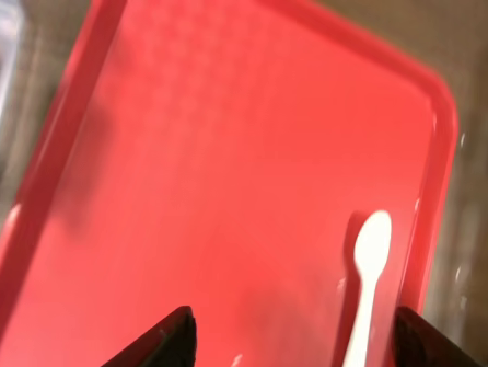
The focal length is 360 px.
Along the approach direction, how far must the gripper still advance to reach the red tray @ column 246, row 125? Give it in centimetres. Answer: 19.1 cm
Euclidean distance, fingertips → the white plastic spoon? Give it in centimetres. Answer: 20.4 cm
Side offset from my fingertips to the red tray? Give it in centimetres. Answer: left 3.7 cm
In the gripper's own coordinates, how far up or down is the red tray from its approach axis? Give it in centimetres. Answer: up 0.4 cm
